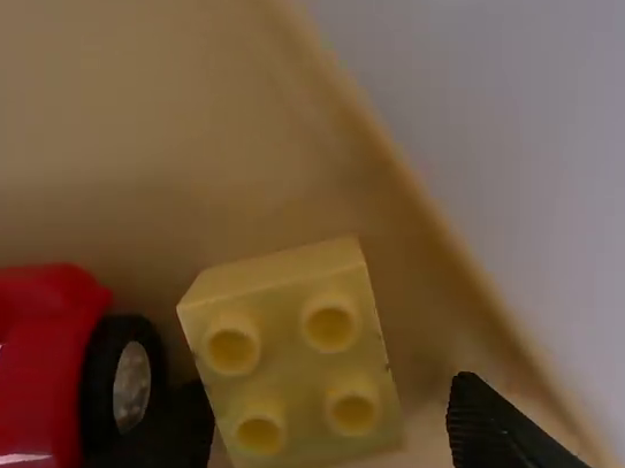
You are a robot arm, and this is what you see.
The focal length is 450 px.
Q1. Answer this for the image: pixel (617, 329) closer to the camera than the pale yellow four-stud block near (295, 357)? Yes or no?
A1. No.

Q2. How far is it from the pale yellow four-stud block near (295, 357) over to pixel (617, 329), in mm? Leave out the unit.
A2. 74

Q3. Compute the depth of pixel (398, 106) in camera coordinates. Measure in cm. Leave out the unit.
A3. 8.6

